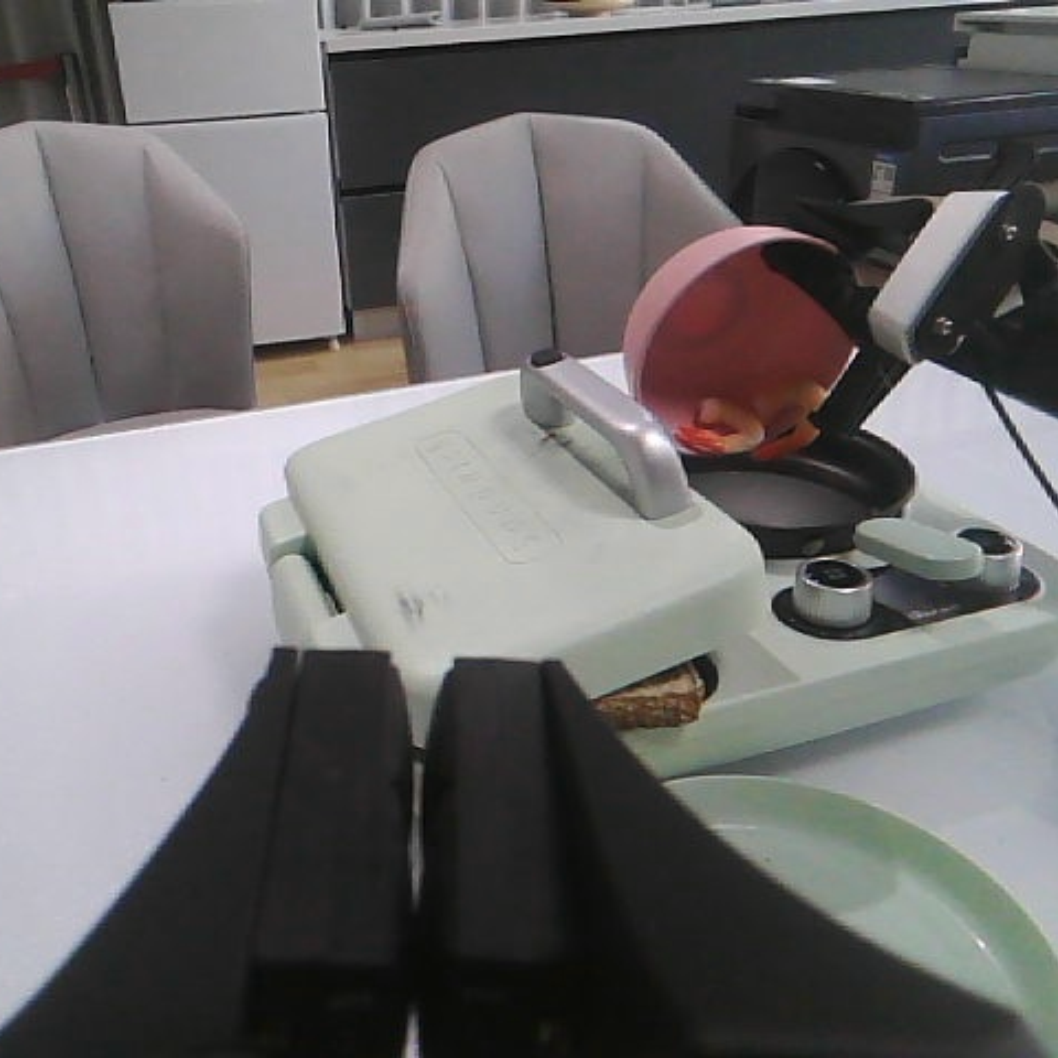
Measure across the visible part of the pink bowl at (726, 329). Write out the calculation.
Actual size ≈ 10.1 cm
Edge pixels: (710, 235), (755, 401)
Size in the image = sqrt((755 - 710)^2 + (401 - 235)^2) = 172 px
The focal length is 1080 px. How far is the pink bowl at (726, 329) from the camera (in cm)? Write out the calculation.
Depth = focal length * actual size / size in the image = 1080 * 10.1 / 172 = 63.4 cm
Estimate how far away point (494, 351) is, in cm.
148.5
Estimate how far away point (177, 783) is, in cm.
51.3
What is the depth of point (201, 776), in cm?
51.5
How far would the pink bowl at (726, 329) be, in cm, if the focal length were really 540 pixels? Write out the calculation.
Depth = focal length * actual size / size in the image = 540 * 10.1 / 172 = 31.7 cm
